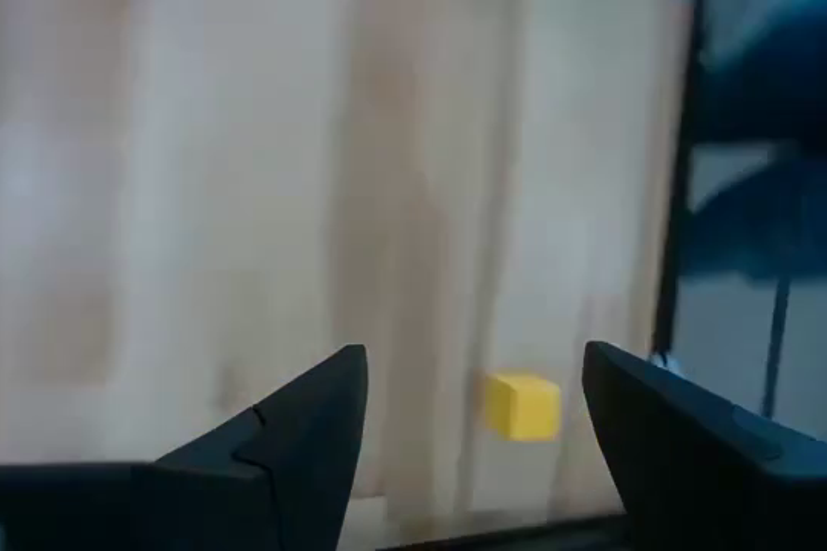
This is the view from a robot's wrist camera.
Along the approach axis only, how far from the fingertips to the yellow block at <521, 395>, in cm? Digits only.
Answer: 14.3
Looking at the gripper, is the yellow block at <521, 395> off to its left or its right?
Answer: right
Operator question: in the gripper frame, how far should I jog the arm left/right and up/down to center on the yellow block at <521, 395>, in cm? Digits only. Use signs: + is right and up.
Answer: (4.1, -10.0)
